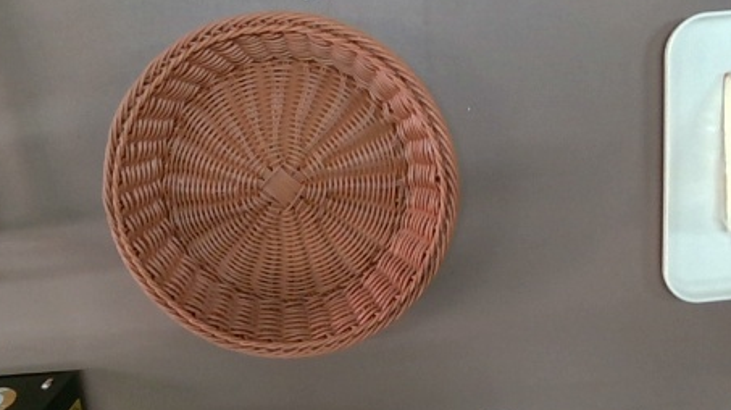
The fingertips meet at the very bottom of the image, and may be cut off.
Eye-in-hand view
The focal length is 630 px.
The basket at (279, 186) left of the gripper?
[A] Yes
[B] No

A

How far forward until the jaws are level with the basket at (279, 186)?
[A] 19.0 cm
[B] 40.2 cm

B

